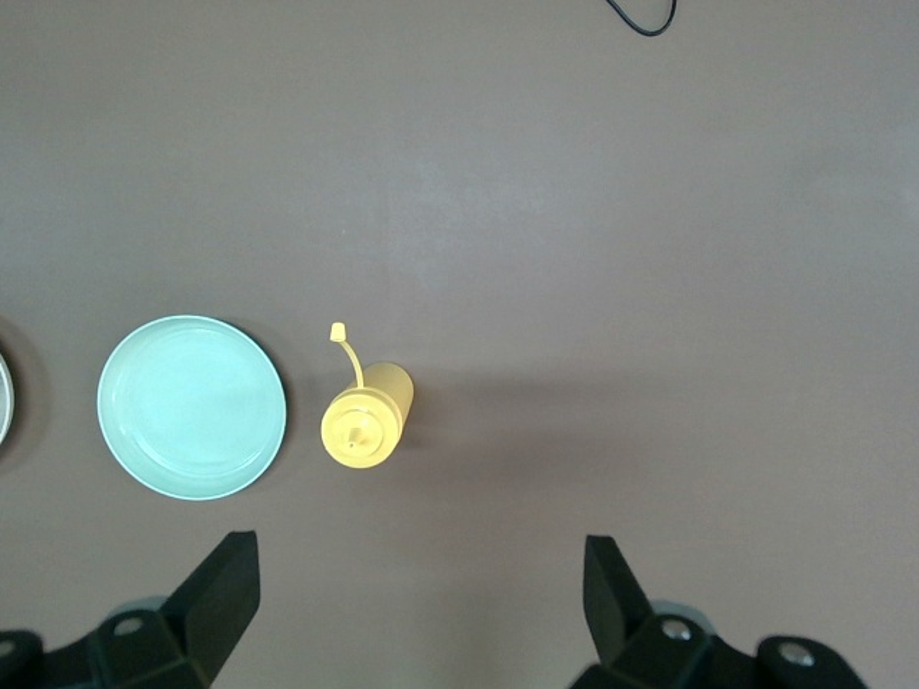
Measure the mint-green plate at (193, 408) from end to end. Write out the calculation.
Physical span: about 19.5 cm
Endpoints: (98, 407), (285, 407)
Span in pixels = 285 - 98 = 187 px
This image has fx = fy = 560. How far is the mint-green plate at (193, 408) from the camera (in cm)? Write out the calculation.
Distance from the camera = focal length * physical span / span in pixels = 560 * 19.5 / 187 = 58.4 cm
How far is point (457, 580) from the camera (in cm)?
62.6
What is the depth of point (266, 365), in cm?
57.9
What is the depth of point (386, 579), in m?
0.626
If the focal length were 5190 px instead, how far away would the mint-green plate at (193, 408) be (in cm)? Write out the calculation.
Distance from the camera = focal length * physical span / span in pixels = 5190 * 19.5 / 187 = 541.2 cm
